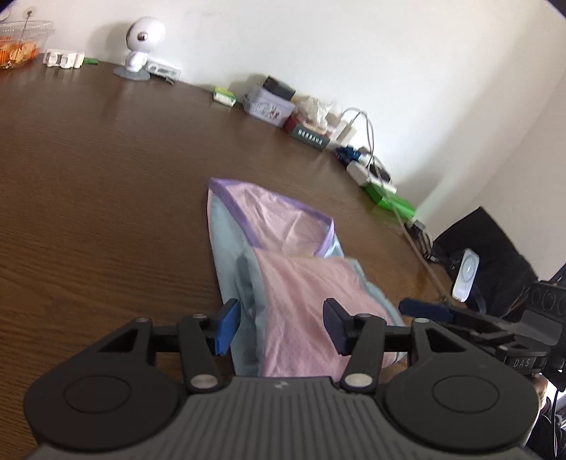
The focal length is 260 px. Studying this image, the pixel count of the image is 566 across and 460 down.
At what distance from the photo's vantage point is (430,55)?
1.862ft

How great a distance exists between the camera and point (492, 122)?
0.780 m

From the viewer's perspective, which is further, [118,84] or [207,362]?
[118,84]

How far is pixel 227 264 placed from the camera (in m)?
0.214

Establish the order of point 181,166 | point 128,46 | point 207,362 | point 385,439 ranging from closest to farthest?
point 385,439
point 207,362
point 181,166
point 128,46

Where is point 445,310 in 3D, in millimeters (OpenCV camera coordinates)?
(148, 65, 205)

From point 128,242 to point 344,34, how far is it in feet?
2.223

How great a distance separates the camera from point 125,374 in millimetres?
56

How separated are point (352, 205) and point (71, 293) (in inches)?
17.69

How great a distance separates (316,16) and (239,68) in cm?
23.4

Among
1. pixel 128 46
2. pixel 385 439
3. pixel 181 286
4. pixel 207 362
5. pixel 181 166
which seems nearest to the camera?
pixel 385 439

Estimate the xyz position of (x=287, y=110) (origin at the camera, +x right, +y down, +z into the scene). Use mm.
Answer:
(8, -305, 575)

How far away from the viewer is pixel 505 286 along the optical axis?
2.088ft

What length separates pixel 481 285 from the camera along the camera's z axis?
705 mm

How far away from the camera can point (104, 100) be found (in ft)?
0.966

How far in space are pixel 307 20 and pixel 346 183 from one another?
1.374 ft

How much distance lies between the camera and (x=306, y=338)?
0.508ft

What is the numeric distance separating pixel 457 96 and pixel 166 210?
976 millimetres

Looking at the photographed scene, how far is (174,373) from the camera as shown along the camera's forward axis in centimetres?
13.0

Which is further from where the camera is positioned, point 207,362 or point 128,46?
point 128,46

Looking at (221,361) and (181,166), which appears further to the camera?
(181,166)

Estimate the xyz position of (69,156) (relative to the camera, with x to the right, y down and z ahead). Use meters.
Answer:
(-0.218, -0.085, 0.194)

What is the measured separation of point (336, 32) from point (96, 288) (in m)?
0.709
